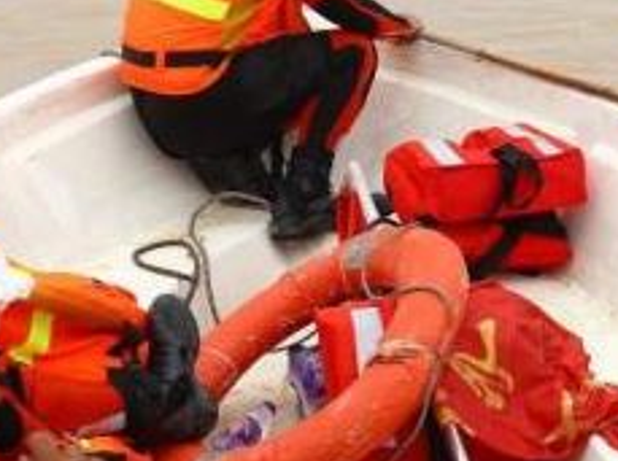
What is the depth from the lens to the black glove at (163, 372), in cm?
231.4
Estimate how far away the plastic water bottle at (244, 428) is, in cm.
263.5
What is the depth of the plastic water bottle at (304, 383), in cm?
279.7
